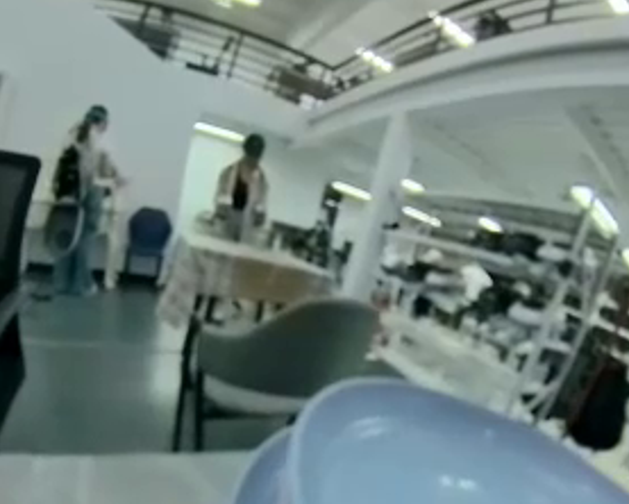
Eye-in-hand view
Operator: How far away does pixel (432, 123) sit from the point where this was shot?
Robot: About 388.6 centimeters.
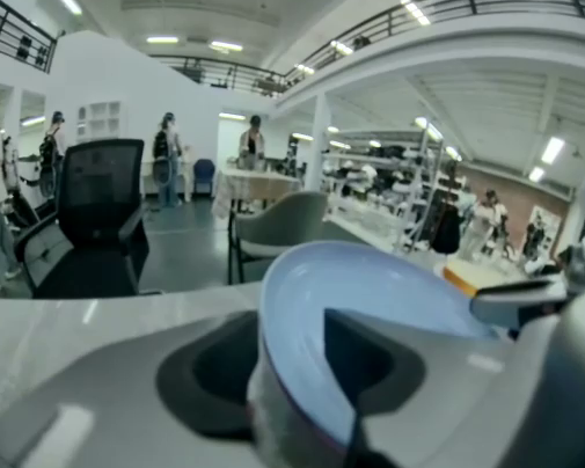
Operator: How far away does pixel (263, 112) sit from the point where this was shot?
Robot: About 439.0 centimeters.
